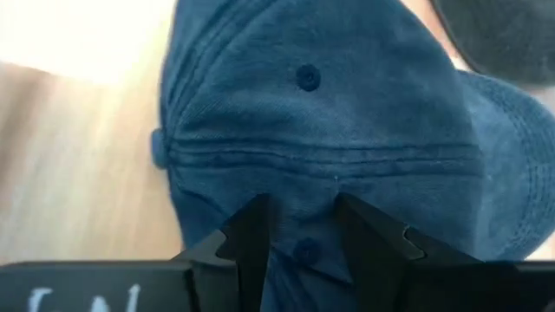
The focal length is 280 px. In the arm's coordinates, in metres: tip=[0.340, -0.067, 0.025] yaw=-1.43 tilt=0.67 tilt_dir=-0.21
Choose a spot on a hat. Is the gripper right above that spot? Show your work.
Hat: at (321, 104)
Spot straight below the gripper: (305, 207)
Gap right in the picture: about 0.001 m
Gap up in the picture: about 0.036 m
Picture right, in the arm's axes = (cos(yaw), sin(yaw)) = (cos(-1.43), sin(-1.43)) = (0.140, -0.990)
Picture up, in the arm's axes = (-sin(yaw), cos(yaw)) = (0.990, 0.140)
Move = gap right * picture right + gap up * picture up = 0.001 * (0.140, -0.990) + 0.036 * (0.990, 0.140) = (0.036, 0.004) m
Target = tip + move = (0.340, -0.067) + (0.036, 0.004) = (0.376, -0.063) m
Length of the move = sqrt(0.036^2 + 0.004^2) = 0.036 m
Lined up (within 0.02 m)? 0.036 >= 0.02, so no
